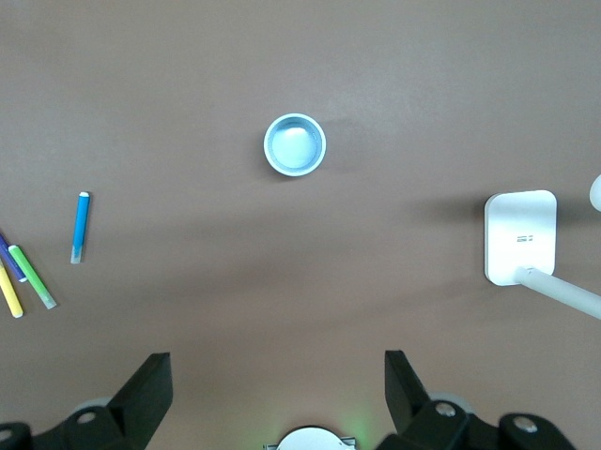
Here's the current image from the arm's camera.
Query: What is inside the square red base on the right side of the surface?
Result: The base is white, not red.
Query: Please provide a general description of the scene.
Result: A plain greyish-brown surface holds a small round light blue container near the upper centre and several slim, colourful markers towards the left. On the right stands a white object with a rounded rectangular base and a pole. Black gripper parts appear along the bottom edge, with a white rounded object between them.
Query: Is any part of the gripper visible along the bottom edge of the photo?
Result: Yes, black gripper parts are visible.
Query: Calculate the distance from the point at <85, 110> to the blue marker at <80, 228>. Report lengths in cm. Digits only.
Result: 20.5
